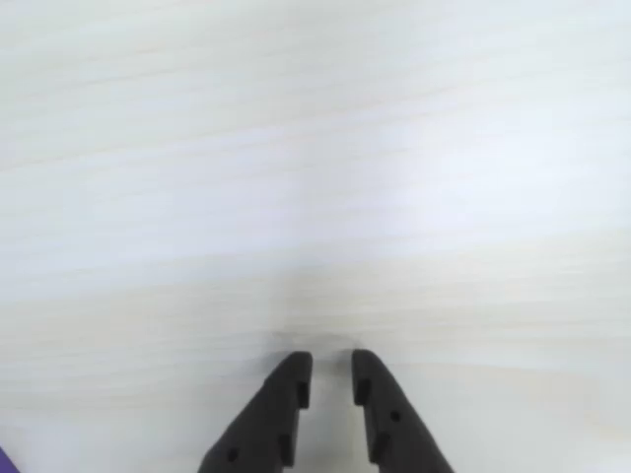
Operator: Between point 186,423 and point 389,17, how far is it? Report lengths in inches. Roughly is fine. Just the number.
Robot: 7
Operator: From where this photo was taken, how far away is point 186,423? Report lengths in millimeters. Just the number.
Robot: 144
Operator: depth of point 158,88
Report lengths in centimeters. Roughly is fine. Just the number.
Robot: 14
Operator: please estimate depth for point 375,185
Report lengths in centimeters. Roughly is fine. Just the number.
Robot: 13
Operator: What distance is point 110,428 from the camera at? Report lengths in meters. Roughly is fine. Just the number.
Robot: 0.15
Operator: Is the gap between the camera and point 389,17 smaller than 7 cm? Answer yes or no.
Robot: no
